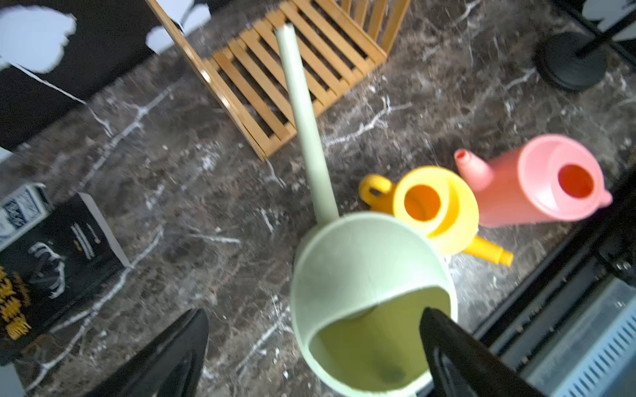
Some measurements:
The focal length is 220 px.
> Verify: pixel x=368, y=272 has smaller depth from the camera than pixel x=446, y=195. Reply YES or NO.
YES
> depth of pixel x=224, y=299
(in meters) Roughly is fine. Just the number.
0.35
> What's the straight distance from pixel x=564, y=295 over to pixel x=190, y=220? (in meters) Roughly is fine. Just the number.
0.60
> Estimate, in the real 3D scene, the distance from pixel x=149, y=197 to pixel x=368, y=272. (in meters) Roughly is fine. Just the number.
0.40
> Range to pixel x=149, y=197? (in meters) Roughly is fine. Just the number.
0.38
